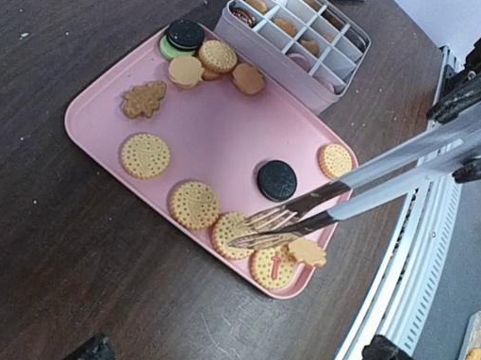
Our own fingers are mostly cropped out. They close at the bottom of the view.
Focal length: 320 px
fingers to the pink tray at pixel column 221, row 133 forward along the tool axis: 27.7cm
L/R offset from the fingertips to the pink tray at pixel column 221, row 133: left 2.1cm
